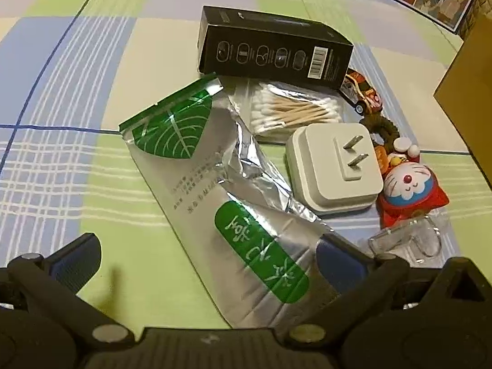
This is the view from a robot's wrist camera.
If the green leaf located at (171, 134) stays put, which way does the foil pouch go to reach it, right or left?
Left.
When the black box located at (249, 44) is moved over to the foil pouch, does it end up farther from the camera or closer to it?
Closer.
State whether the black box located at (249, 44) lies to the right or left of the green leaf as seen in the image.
Right.
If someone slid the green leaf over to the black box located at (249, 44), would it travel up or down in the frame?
Up.
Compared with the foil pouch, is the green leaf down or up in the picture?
Up.
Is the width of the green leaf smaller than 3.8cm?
Nope.
